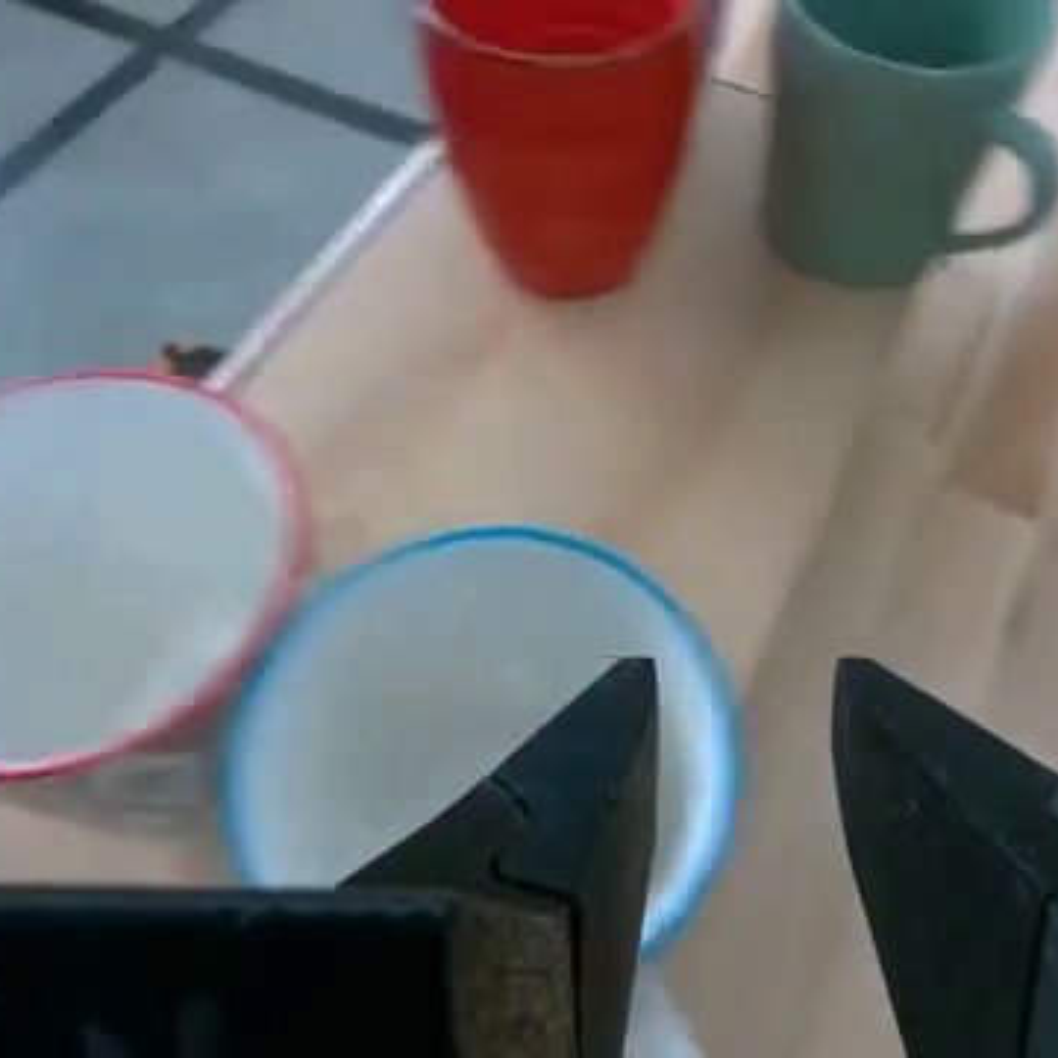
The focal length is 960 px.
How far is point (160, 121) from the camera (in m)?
1.692
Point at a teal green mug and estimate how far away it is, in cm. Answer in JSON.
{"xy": [903, 72], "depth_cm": 27.0}
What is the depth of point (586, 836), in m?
0.066
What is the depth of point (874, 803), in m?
0.090
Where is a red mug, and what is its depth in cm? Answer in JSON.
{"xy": [562, 74], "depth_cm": 25.4}
